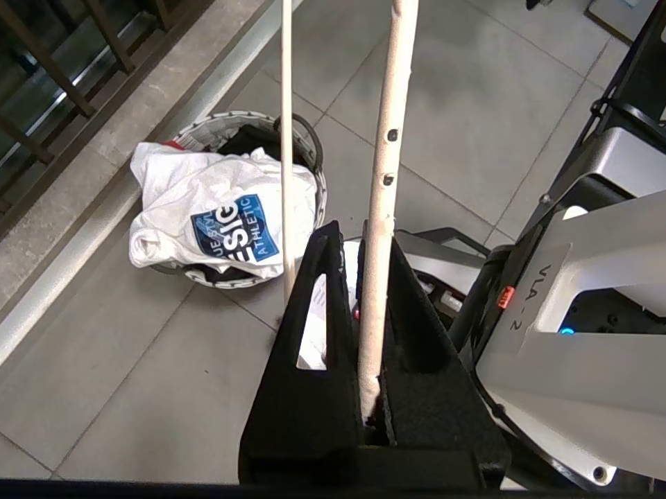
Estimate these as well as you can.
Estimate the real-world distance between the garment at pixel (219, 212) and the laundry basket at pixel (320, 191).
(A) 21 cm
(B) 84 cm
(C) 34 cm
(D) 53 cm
A
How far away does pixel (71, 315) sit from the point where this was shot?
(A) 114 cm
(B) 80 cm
A
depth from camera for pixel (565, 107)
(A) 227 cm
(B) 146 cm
B
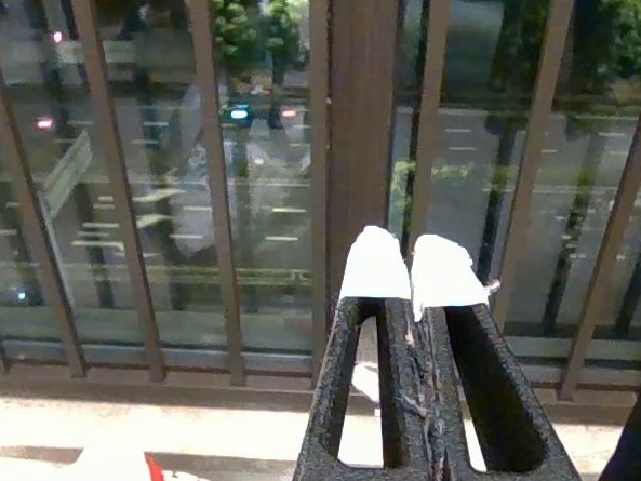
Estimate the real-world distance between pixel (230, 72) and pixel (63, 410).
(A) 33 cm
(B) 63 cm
B
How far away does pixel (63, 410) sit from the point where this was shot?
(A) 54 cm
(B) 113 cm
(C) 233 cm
B
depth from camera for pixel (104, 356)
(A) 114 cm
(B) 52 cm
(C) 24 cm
A
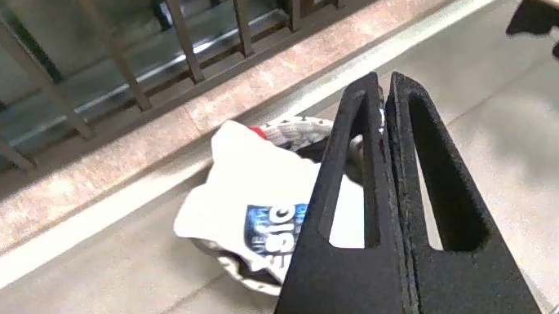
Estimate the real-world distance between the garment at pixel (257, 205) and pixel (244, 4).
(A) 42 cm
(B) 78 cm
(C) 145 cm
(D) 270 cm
A
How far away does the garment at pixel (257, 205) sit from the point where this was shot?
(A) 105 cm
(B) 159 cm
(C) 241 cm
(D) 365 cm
A
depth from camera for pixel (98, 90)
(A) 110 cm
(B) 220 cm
A
